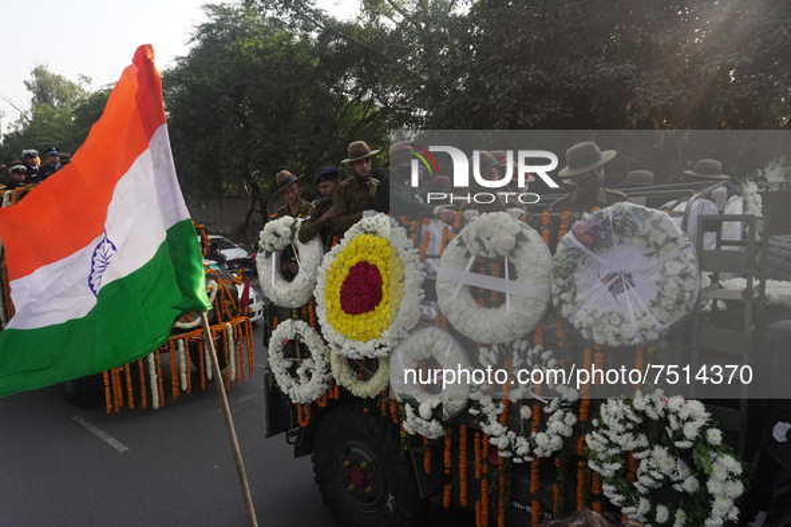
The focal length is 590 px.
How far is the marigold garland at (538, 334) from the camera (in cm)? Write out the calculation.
Edges: (541, 320), (540, 345)
Real size: about 13.1 cm
Apparent size = sqrt((541 - 540)^2 + (345 - 320)^2) = 25 px
Distance from the camera = focal length * real size / apparent size = 590 * 13.1 / 25 = 309.2 cm
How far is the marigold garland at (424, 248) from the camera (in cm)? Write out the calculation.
Edges: (428, 231), (421, 261)
Real size: about 20.0 cm
Apparent size = sqrt((428 - 421)^2 + (261 - 231)^2) = 31 px
Distance from the camera = focal length * real size / apparent size = 590 * 20.0 / 31 = 380.6 cm
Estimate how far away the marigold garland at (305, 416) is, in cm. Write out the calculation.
Edges: (303, 404), (304, 427)
Real size: about 17.9 cm
Apparent size = sqrt((304 - 303)^2 + (427 - 404)^2) = 23 px
Distance from the camera = focal length * real size / apparent size = 590 * 17.9 / 23 = 459.2 cm
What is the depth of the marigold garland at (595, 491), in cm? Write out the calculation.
Edges: (595, 472), (596, 511)
Real size: about 19.9 cm
Apparent size = sqrt((596 - 595)^2 + (511 - 472)^2) = 39 px
Distance from the camera = focal length * real size / apparent size = 590 * 19.9 / 39 = 301.1 cm
